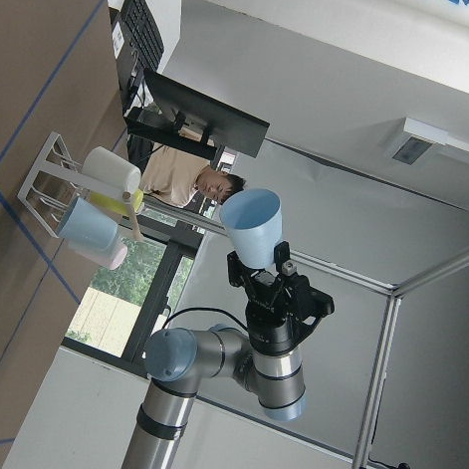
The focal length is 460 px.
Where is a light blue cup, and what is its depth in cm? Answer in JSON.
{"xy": [252, 212], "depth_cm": 70.1}
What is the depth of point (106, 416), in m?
2.279
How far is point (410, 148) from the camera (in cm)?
260.5
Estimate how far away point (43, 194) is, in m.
0.797
